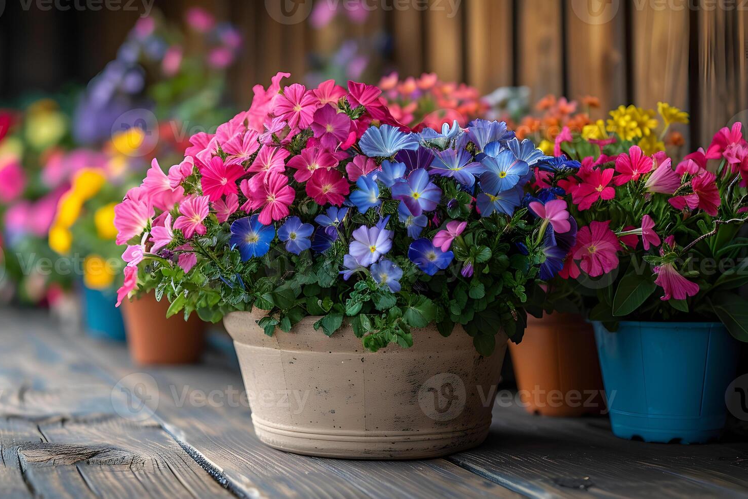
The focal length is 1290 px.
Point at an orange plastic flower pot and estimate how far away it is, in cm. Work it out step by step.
Pixel: (558, 367)
Edges: (545, 316), (573, 416)
Span in the image = sqrt((573 - 545)^2 + (416 - 316)^2) = 104 px
Actual span ≈ 12.9 cm
Distance = focal length * actual span / span in the image = 1290 * 12.9 / 104 = 160.0 cm
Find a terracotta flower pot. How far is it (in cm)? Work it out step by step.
Pixel: (364, 392)
Edges: (242, 376), (490, 404)
Span in the image = sqrt((490 - 242)^2 + (404 - 376)^2) = 250 px
Actual span ≈ 26.2 cm
Distance = focal length * actual span / span in the image = 1290 * 26.2 / 250 = 135.2 cm
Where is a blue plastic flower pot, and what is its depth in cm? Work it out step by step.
Pixel: (667, 379)
Edges: (601, 366), (725, 388)
Span in the image = sqrt((725 - 601)^2 + (388 - 366)^2) = 126 px
Actual span ≈ 14.0 cm
Distance = focal length * actual span / span in the image = 1290 * 14.0 / 126 = 143.3 cm
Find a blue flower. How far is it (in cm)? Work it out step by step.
Pixel: (386, 141)
Edges: (360, 143), (418, 139)
Span in the image = sqrt((418 - 360)^2 + (143 - 139)^2) = 58 px
Actual span ≈ 5.8 cm
Distance = focal length * actual span / span in the image = 1290 * 5.8 / 58 = 129.0 cm
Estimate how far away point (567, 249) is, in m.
1.308
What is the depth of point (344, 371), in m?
1.341
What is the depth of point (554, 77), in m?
1.853
